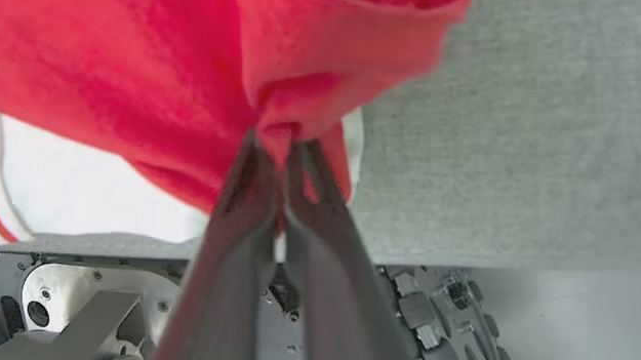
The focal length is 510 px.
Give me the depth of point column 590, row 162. 0.120m
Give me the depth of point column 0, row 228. 0.143m
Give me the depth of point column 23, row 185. 0.135m
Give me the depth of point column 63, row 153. 0.129m
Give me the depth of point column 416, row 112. 0.118m
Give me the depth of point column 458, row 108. 0.116m
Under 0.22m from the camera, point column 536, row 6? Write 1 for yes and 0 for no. 1
